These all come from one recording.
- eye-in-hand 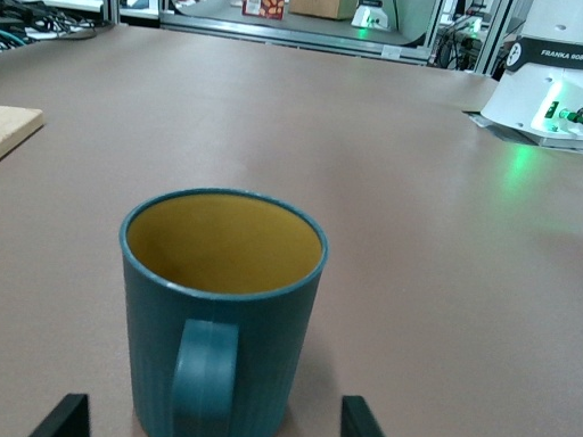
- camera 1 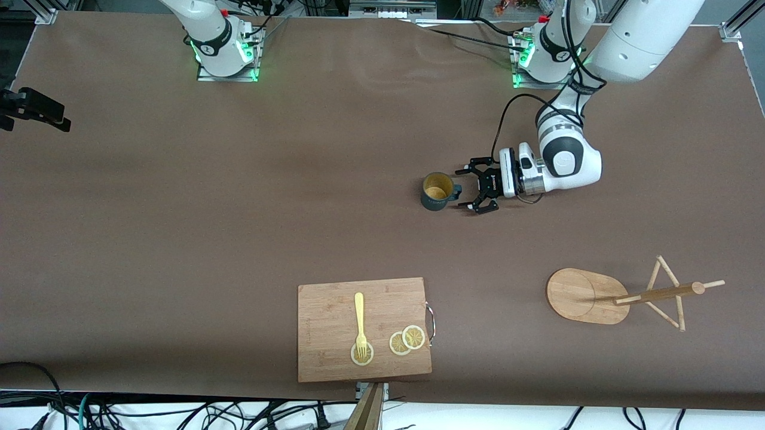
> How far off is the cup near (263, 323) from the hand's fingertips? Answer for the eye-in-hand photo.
Close to 0.04 m.
